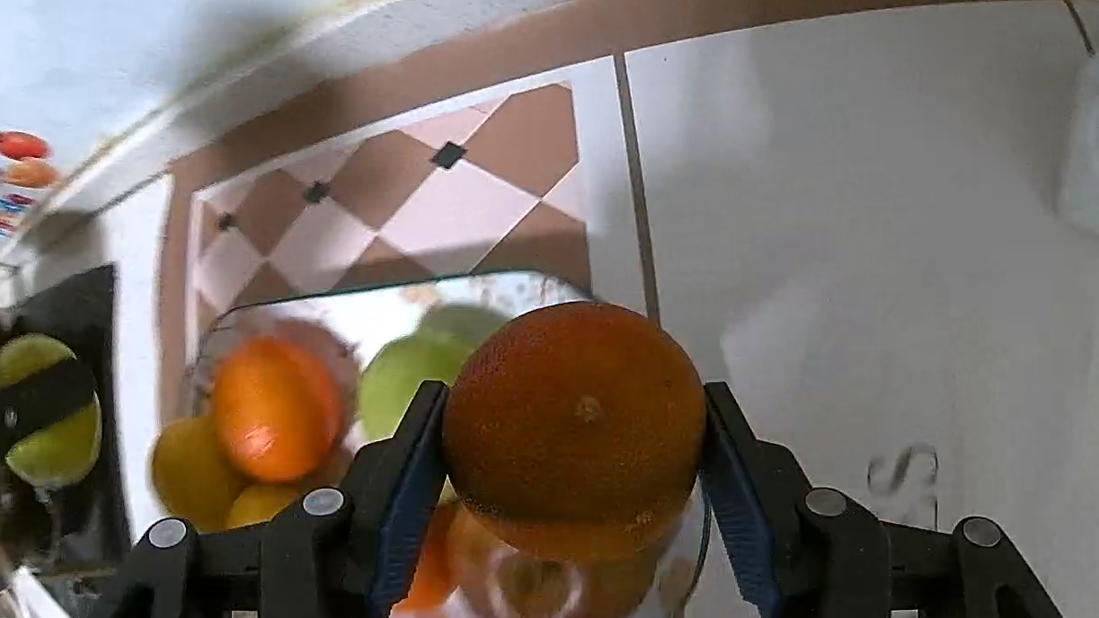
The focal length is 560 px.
Is the breadth of the orange at pixel x=573, y=426 smaller than 3 centimetres? Yes or no?
Answer:
no
